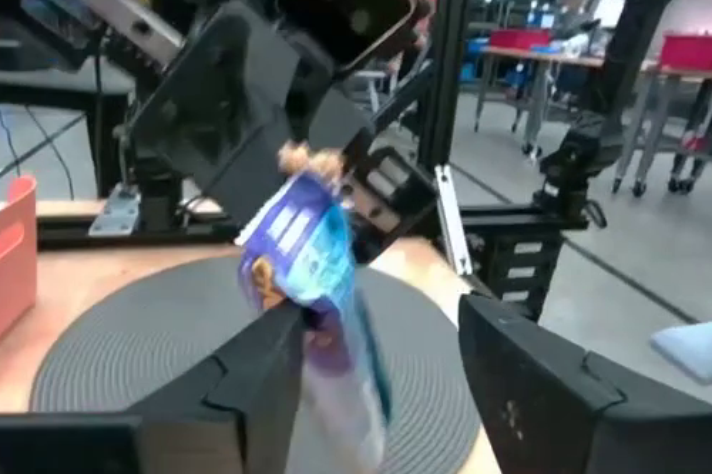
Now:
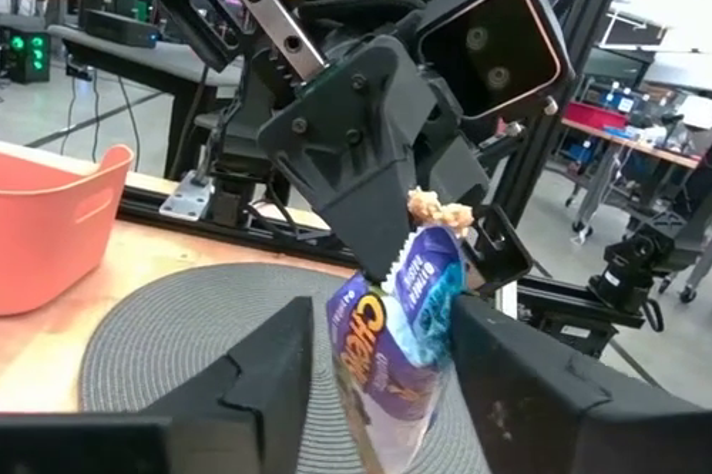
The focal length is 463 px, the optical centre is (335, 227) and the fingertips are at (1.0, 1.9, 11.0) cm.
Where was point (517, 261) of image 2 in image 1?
[421, 193]
